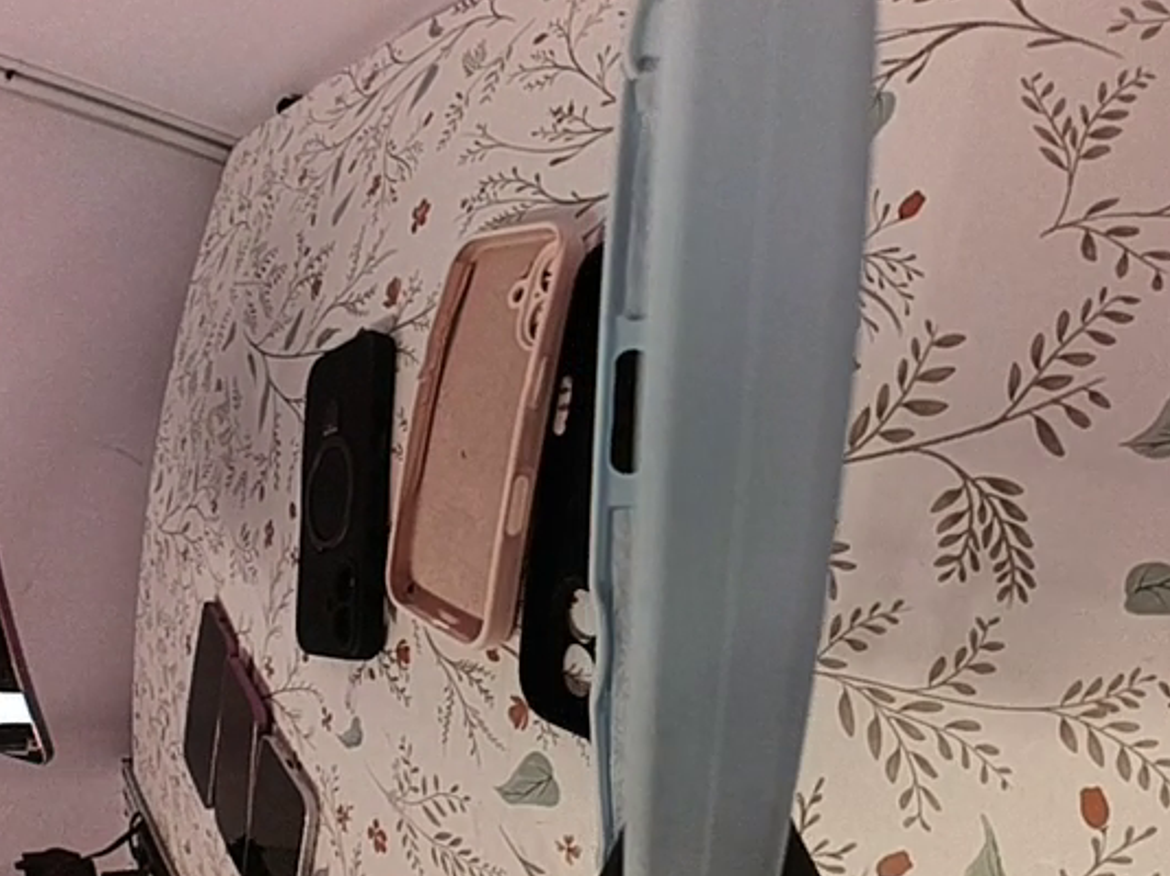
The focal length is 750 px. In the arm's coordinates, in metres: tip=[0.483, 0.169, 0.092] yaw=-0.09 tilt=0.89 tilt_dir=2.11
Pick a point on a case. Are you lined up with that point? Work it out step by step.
Case: pixel (728, 360)
Where the gripper would land if it went straight down: (920, 735)
Error right in the image: about 0.037 m, ignoring height (the point only appears left of the landing spot because of the viewpoint)
Error up in the image: about 0.045 m
Image right, in the arm's axes = (cos(yaw), sin(yaw)) = (cos(-0.09), sin(-0.09)) = (0.996, -0.090)
Image up, in the arm's axes = (-sin(yaw), cos(yaw)) = (0.090, 0.996)
Move = error right * image right + error up * image up = 0.037 * (0.996, -0.090) + 0.045 * (0.090, 0.996) = (0.041, 0.041) m
New position = tip + move = (0.483, 0.169) + (0.041, 0.041) = (0.524, 0.210) m
Distance to move = sqrt(0.041^2 + 0.041^2) = 0.058 m
Lined up (within 0.02 m)? 0.058 >= 0.02, so no
